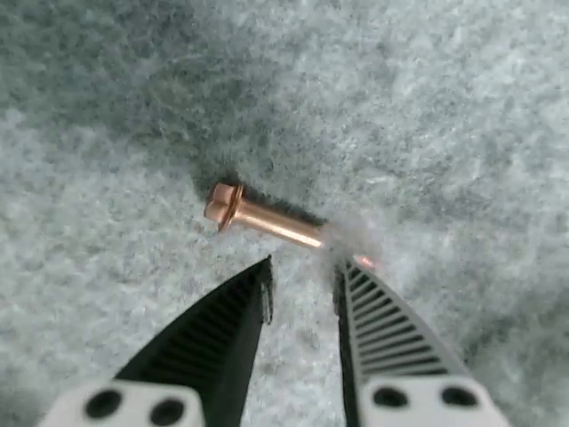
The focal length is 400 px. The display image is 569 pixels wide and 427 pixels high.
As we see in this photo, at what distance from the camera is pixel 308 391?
18.1cm

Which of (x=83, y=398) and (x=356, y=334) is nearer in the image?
(x=83, y=398)

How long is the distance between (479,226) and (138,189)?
142 millimetres

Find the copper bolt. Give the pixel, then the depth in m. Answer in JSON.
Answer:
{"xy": [265, 220], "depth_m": 0.156}

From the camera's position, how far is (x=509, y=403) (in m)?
0.195

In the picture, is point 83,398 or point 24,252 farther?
point 24,252

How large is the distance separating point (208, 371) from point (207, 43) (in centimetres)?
11.2

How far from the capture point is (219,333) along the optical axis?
100mm

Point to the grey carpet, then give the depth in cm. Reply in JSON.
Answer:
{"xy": [444, 107], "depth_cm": 15.9}

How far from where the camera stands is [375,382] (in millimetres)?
77

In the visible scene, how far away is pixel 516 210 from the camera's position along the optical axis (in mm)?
173

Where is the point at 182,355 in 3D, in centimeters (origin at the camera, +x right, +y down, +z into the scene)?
(-2.3, 3.2, 9.1)

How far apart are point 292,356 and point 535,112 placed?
0.472ft

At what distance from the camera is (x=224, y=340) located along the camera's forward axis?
98 mm

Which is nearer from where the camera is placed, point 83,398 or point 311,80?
point 83,398

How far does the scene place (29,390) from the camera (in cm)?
16.6

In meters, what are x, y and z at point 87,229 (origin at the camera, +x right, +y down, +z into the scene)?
(-0.076, 0.006, 0.155)

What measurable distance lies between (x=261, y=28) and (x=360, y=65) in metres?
0.039

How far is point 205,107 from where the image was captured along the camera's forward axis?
0.149 meters
